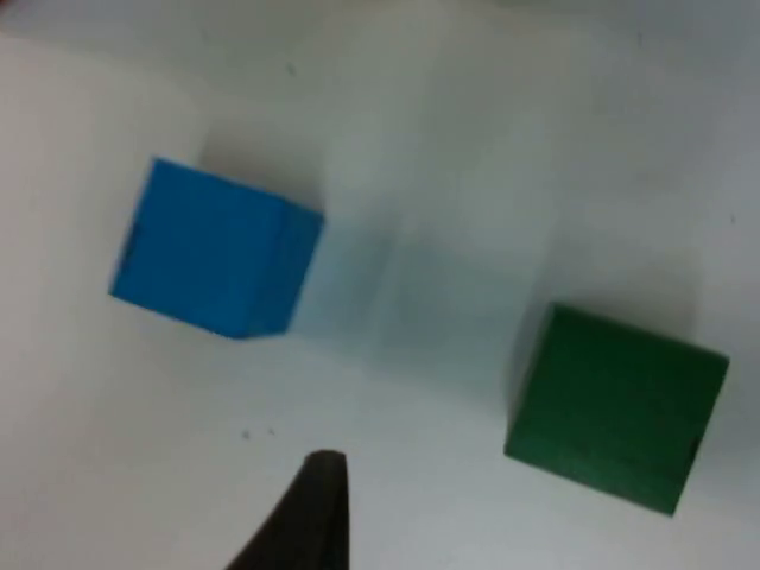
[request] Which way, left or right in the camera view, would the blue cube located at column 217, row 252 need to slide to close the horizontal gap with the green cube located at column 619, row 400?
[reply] right
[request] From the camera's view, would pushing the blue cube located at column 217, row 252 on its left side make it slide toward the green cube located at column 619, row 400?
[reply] yes
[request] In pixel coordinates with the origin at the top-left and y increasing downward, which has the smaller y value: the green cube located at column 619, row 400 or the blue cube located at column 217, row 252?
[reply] the blue cube
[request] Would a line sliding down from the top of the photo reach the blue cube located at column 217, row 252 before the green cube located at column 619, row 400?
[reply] yes
